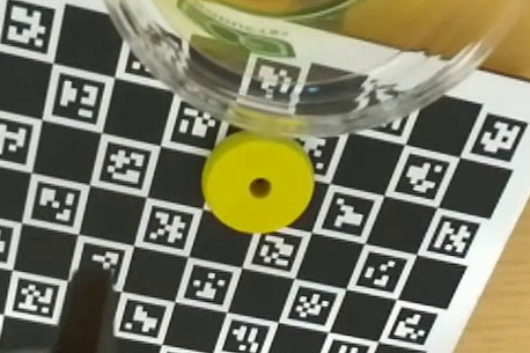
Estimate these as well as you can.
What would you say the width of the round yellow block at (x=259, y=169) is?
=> roughly 1.5 in
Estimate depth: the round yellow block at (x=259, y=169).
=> roughly 10.9 in
